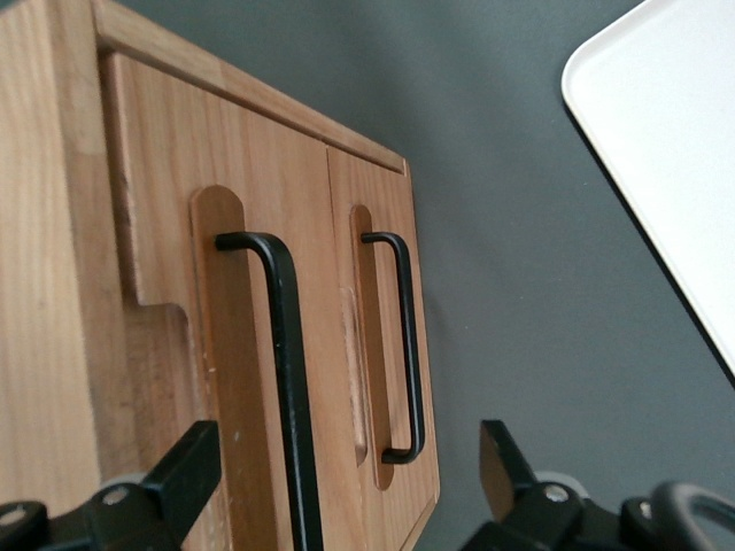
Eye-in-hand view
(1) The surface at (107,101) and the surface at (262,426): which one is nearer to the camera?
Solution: surface at (107,101)
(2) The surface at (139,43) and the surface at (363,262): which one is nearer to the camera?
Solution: surface at (139,43)
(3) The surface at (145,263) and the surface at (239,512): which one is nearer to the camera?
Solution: surface at (145,263)
